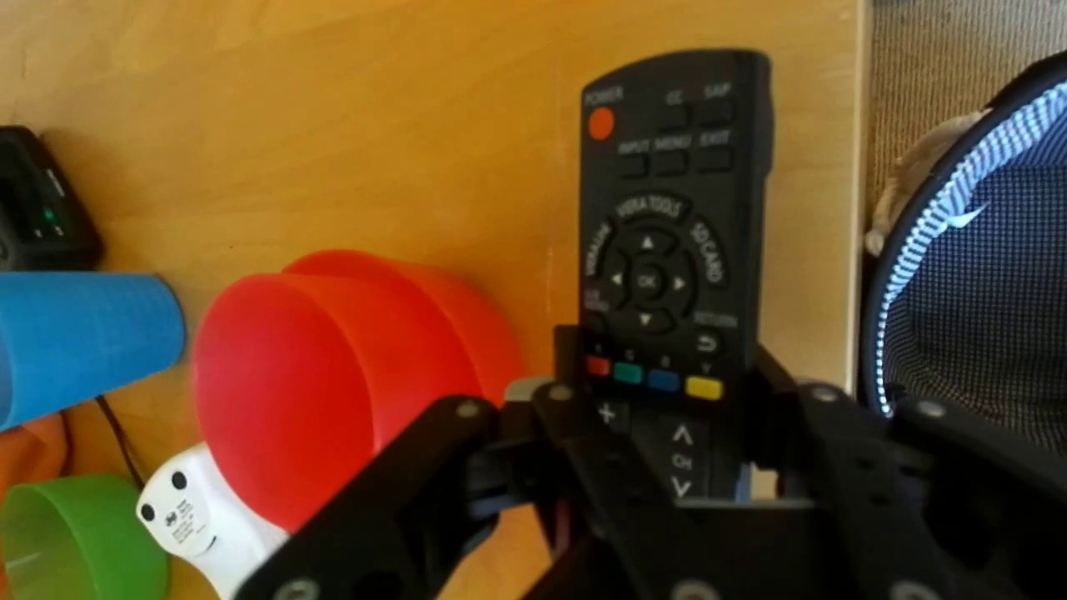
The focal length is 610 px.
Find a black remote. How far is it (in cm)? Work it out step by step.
Location: (676, 111)
Edge pixels: (674, 398), (677, 52)
Size in pixels = sqrt((677 - 674)**2 + (398 - 52)**2) = 346 px
Physical size ~ 7.6 cm
Depth = focal length * physical size / size in pixels = 610 * 7.6 / 346 = 13.4 cm
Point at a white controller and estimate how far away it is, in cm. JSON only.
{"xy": [202, 523], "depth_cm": 31.3}
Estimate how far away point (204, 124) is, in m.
0.304
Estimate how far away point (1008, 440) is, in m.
0.111
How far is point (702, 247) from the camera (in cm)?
13.2
